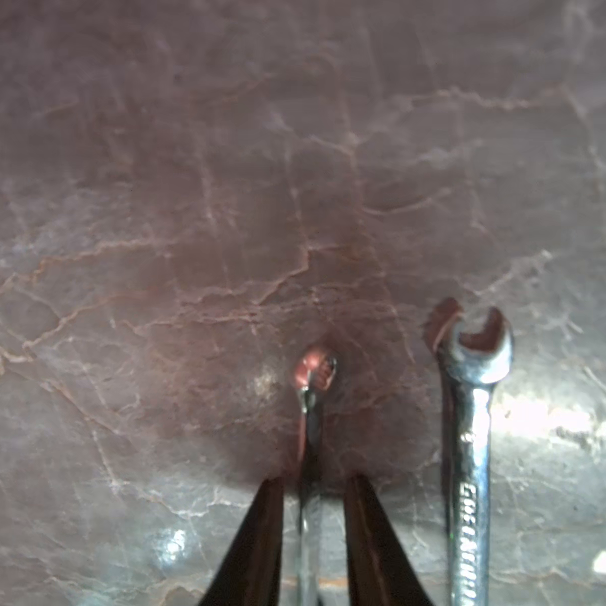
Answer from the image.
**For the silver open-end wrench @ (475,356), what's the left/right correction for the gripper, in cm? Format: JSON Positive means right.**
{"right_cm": 4}

